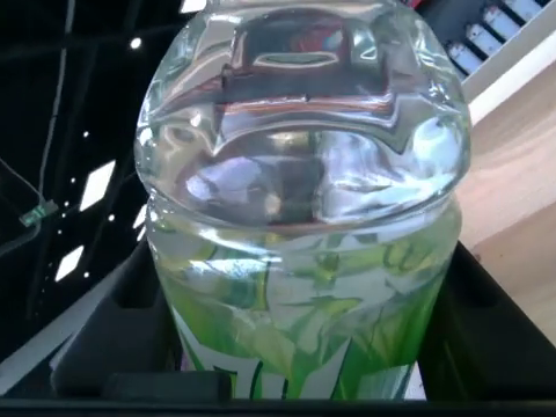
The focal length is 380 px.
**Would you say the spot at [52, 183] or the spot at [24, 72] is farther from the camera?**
The spot at [52, 183].

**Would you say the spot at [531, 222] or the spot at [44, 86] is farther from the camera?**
The spot at [44, 86].

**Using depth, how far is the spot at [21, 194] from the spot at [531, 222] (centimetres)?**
Roughly 373 cm.

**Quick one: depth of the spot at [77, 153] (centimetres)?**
Roughly 336 cm.

